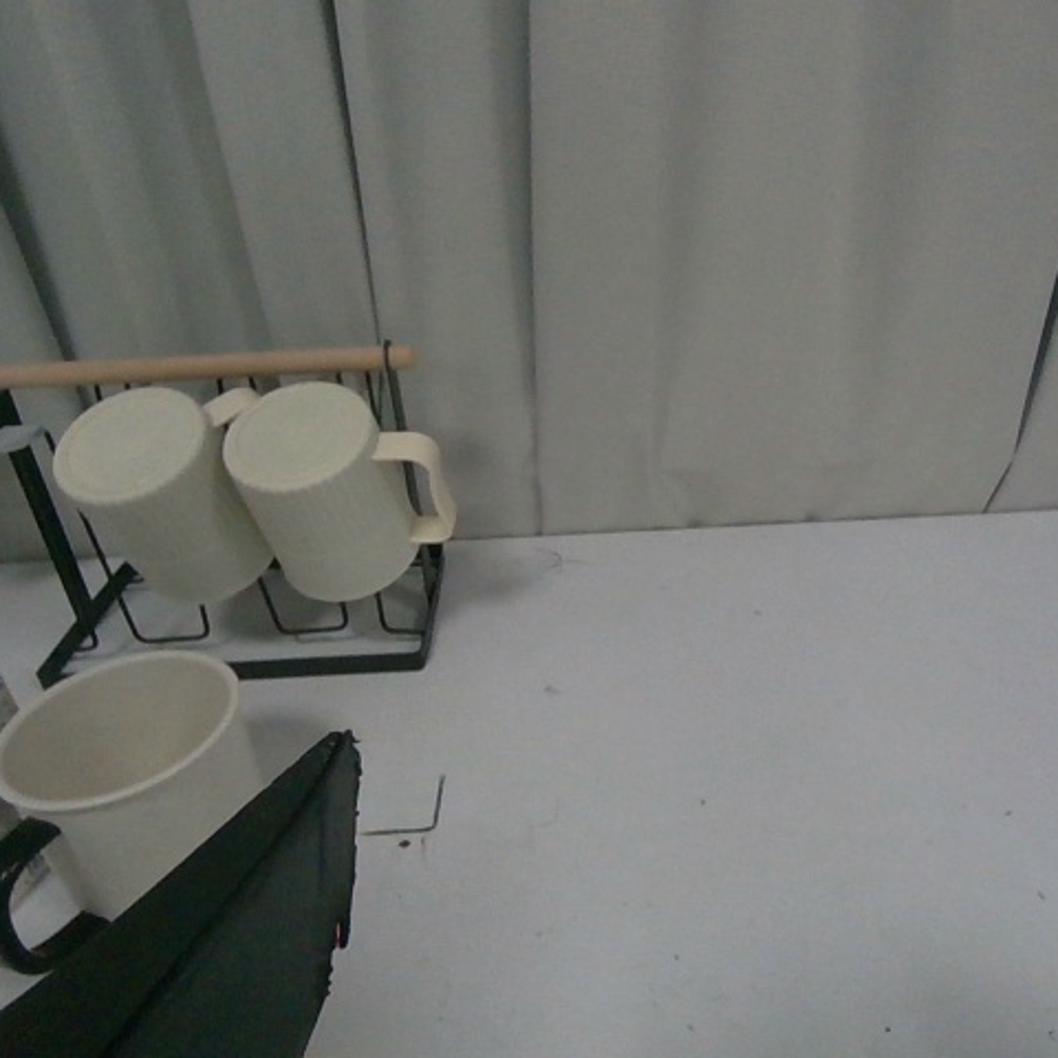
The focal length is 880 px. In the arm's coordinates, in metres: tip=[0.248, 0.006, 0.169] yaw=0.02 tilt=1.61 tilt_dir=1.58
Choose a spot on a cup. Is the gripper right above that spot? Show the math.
Cup: at (311, 463)
Where the gripper would land: below the image
Offset right in the image: about -0.154 m
Offset up in the image: about 0.312 m
Image right, in the arm's axes = (cos(yaw), sin(yaw)) = (cos(0.02), sin(0.02)) = (1.000, 0.020)
Image up, in the arm's axes = (-sin(yaw), cos(yaw)) = (-0.020, 1.000)
Move = offset right * image right + offset up * image up = -0.154 * (1.000, 0.020) + 0.312 * (-0.020, 1.000) = (-0.160, 0.309) m
Goal = tip + move = (0.248, 0.006) + (-0.160, 0.309) = (0.088, 0.315) m
Distance to move = sqrt((-0.160)^2 + 0.309^2) = 0.348 m
Lined up (within 0.02 m)? 0.348 >= 0.02, so no
